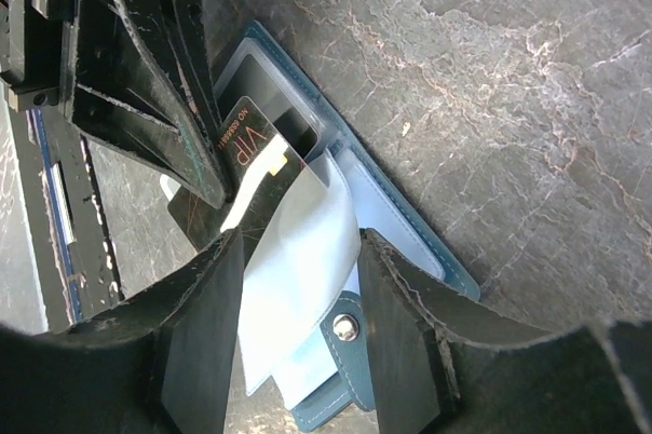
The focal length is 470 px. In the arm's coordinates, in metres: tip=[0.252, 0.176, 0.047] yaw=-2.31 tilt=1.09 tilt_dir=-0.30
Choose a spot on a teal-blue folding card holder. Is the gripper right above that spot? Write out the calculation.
Teal-blue folding card holder: at (394, 216)
Going straight down, the gripper lands at: (333, 234)
Gap right in the image: about 0.013 m
Gap up in the image: about 0.006 m
Image right, in the arm's axes = (cos(yaw), sin(yaw)) = (cos(-2.31), sin(-2.31)) = (-0.674, -0.739)
Image up, in the arm's axes = (-sin(yaw), cos(yaw)) = (0.739, -0.674)
Move = gap right * image right + gap up * image up = 0.013 * (-0.674, -0.739) + 0.006 * (0.739, -0.674) = (-0.004, -0.014) m
Target = tip + move = (0.252, 0.176) + (-0.004, -0.014) = (0.248, 0.162) m
Length of the move = sqrt((-0.004)^2 + (-0.014)^2) = 0.015 m
Lined up (within 0.02 m)? 0.015 < 0.02, so yes
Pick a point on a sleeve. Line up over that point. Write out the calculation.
Sleeve: at (302, 248)
Going straight down, the gripper lands at: (333, 234)
Gap right in the image: about -0.014 m
Gap up in the image: about -0.006 m
Image right, in the arm's axes = (cos(yaw), sin(yaw)) = (cos(-2.31), sin(-2.31)) = (-0.674, -0.739)
Image up, in the arm's axes = (-sin(yaw), cos(yaw)) = (0.739, -0.674)
Move = gap right * image right + gap up * image up = -0.014 * (-0.674, -0.739) + (-0.006) * (0.739, -0.674) = (0.005, 0.014) m
Target = tip + move = (0.252, 0.176) + (0.005, 0.014) = (0.257, 0.190) m
Length of the move = sqrt(0.005^2 + 0.014^2) = 0.015 m
Lined up before the move (within 0.02 m)? 0.015 < 0.02, so yes
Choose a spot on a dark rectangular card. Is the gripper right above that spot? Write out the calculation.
Dark rectangular card: at (246, 146)
Going straight down, the gripper lands at: (333, 234)
Gap right in the image: about -0.042 m
Gap up in the image: about 0.034 m
Image right, in the arm's axes = (cos(yaw), sin(yaw)) = (cos(-2.31), sin(-2.31)) = (-0.674, -0.739)
Image up, in the arm's axes = (-sin(yaw), cos(yaw)) = (0.739, -0.674)
Move = gap right * image right + gap up * image up = -0.042 * (-0.674, -0.739) + 0.034 * (0.739, -0.674) = (0.053, 0.008) m
Target = tip + move = (0.252, 0.176) + (0.053, 0.008) = (0.305, 0.184) m
Length of the move = sqrt(0.053^2 + 0.008^2) = 0.054 m
Lined up (within 0.02 m)? 0.054 >= 0.02, so no
